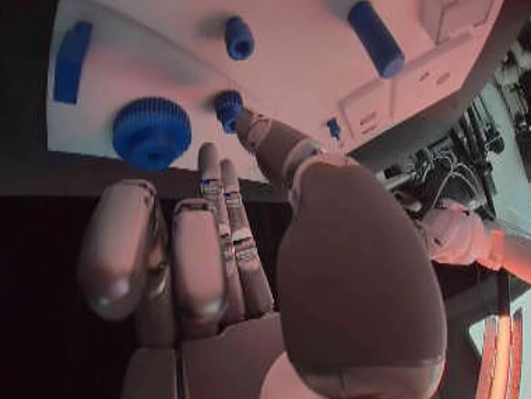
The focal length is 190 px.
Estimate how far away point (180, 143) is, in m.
0.14
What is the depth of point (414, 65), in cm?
14.8
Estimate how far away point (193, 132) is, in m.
0.15
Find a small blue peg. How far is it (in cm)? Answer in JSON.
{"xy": [228, 105], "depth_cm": 12.5}
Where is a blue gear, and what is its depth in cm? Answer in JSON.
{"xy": [153, 130], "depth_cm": 11.0}
